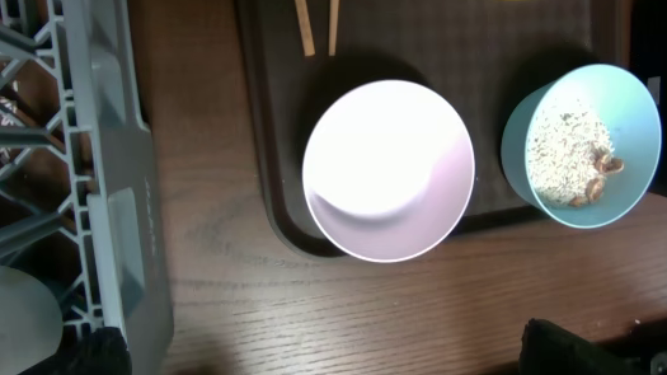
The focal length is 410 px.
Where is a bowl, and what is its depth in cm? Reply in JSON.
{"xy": [386, 174], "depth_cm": 31.4}
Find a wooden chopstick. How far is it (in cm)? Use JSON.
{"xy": [310, 48], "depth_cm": 29.4}
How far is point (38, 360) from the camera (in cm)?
21.1
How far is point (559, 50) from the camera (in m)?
0.334
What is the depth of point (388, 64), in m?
0.308
